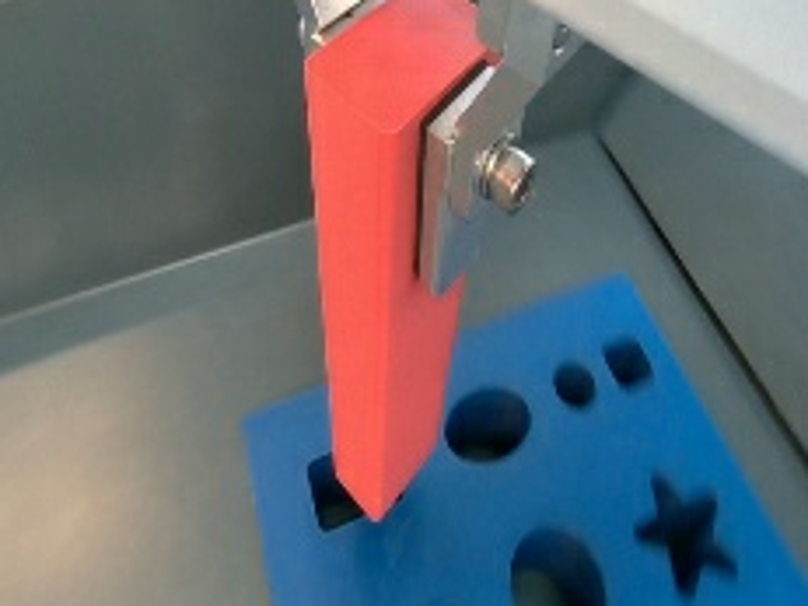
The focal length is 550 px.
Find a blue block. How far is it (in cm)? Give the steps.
Location: (582, 576)
Edge pixels: (276, 602), (769, 519)
Size in pixels = √((769 − 276)² + (602 − 519)²) = 500 px
Real size ≈ 23.2 cm
Distance from the camera = focal length × real size / size in pixels = 550 × 23.2 / 500 = 25.5 cm
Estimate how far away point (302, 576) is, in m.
0.25
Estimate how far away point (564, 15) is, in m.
0.08
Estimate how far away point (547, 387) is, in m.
0.29
